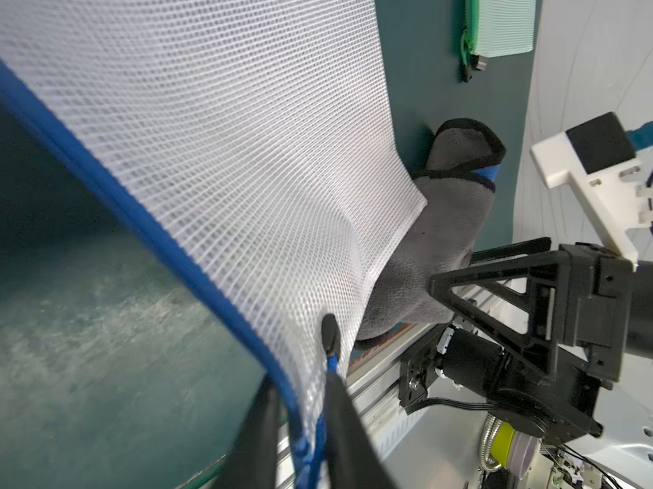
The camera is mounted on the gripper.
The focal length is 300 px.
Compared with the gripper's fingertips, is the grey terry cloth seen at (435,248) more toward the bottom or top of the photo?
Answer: top
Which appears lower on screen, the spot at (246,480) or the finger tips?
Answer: the spot at (246,480)
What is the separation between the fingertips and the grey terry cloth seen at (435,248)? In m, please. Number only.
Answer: 0.174
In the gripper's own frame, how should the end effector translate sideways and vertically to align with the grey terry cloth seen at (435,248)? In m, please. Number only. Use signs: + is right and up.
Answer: [0.101, -0.032]
